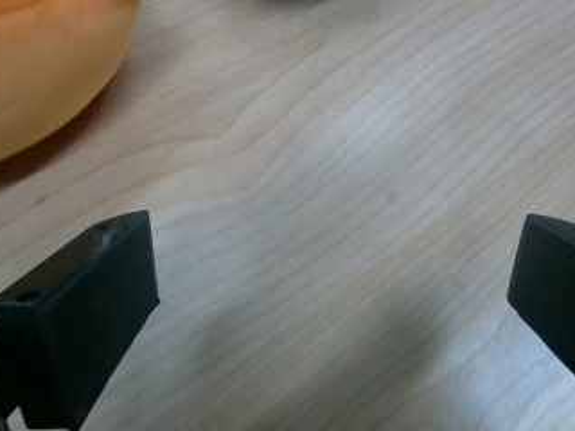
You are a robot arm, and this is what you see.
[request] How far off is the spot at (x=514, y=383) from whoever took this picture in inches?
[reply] Close to 4.4 inches.
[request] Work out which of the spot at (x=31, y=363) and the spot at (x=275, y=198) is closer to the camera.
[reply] That would be the spot at (x=31, y=363).
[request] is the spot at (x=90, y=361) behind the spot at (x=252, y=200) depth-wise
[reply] No.
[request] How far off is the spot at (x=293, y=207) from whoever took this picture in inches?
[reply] Estimated at 5.4 inches.
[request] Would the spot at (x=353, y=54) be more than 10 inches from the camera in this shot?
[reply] No.
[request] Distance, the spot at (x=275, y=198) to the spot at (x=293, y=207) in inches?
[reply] Best guess: 0.3 inches.
